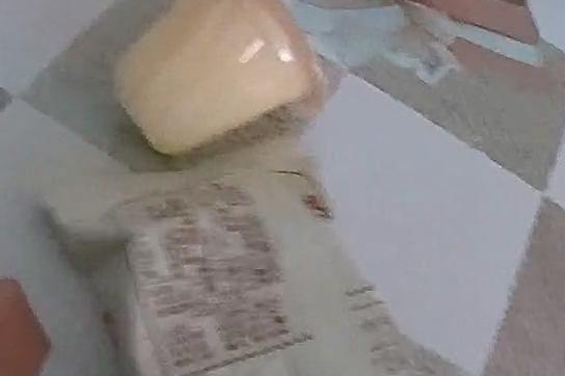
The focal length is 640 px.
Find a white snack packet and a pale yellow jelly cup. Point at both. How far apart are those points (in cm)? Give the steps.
White snack packet: pixel (263, 334), depth ~ 11.6 cm
Pale yellow jelly cup: pixel (216, 74), depth ~ 12.8 cm
Offset across the image ~ 5.3 cm
Depth offset = 12.8 - 11.6 = 1.2 cm
Straight-line distance = sqrt(offset across the image**2 + depth offset**2) = sqrt(5.3**2 + 1.2**2) = 5.4 cm
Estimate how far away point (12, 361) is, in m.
0.117
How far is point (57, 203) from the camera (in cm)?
13.1
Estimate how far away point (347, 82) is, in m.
0.171
